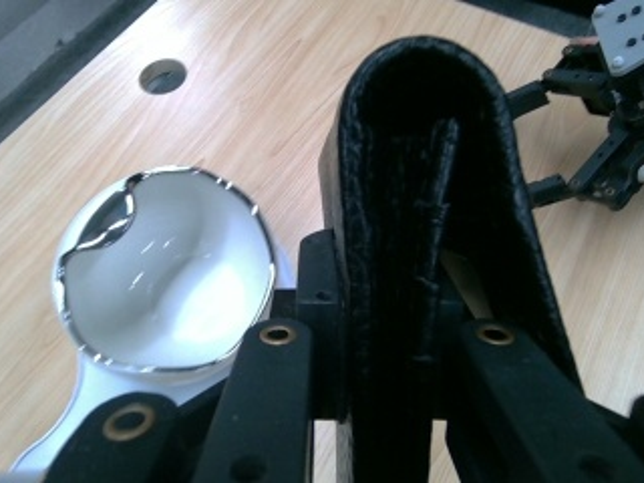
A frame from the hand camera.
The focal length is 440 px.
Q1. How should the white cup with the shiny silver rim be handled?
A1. Gently, keeping it upright

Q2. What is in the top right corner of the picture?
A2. Part of another robot gripper

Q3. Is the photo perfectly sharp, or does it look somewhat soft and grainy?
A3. It looks somewhat soft and grainy.

Q4. Does the spot at pixel [576, 226] appear closer to the camera than the spot at pixel [455, 347] in this picture? (Y/N)
A4. N.

